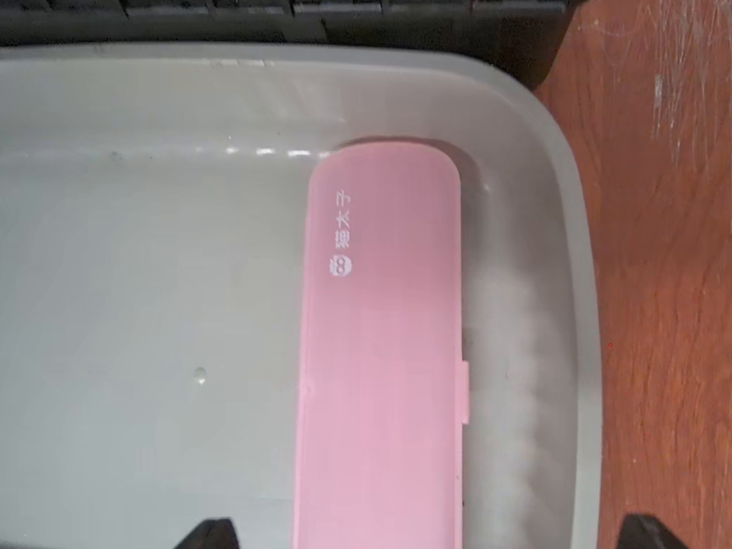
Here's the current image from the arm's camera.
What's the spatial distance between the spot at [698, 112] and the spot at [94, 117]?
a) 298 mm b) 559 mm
a
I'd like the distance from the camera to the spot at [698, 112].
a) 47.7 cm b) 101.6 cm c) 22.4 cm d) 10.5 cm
c
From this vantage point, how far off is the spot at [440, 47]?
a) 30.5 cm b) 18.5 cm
b
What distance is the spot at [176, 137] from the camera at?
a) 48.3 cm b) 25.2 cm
b
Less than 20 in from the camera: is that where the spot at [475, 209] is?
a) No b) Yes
b
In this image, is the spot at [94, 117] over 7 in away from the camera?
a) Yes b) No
a
